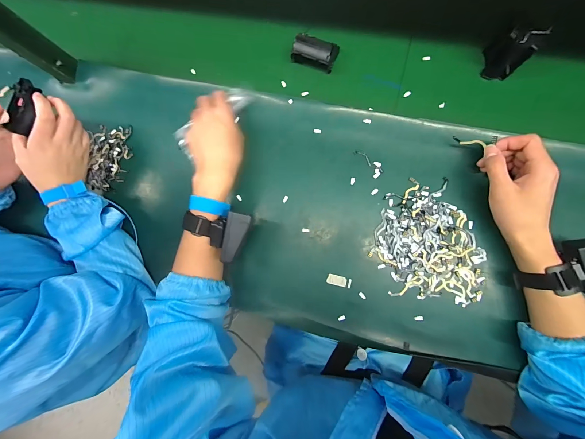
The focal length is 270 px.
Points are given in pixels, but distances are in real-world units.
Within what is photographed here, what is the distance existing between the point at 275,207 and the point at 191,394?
10.32 inches

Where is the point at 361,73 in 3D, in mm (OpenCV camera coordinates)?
(114, -243, 441)

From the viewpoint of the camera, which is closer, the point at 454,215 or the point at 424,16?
the point at 454,215

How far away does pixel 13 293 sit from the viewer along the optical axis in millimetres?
313

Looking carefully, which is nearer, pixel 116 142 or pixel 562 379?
pixel 562 379

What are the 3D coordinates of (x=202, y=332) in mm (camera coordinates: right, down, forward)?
(-106, 134, 315)

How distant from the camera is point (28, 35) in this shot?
406 millimetres

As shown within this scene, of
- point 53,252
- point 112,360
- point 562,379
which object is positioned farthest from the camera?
point 112,360

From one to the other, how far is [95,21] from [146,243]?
17.79 inches

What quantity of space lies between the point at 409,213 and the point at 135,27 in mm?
620

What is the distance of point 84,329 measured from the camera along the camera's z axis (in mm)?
333

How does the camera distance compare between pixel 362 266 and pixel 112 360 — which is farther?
pixel 112 360

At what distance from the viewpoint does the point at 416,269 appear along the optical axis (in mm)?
384

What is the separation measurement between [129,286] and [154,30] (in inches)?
19.30

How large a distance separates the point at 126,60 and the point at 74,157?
0.217 m

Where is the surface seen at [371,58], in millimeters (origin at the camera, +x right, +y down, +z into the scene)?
(132, -267, 440)

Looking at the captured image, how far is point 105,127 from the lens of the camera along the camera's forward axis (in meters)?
0.473

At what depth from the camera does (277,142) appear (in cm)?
43.0

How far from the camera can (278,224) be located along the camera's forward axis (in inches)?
16.57

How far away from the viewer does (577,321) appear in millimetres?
309

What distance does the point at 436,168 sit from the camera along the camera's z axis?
390 millimetres

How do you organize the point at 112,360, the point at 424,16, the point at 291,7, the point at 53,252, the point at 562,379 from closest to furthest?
the point at 562,379 → the point at 53,252 → the point at 112,360 → the point at 424,16 → the point at 291,7

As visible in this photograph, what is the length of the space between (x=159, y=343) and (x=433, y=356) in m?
0.364
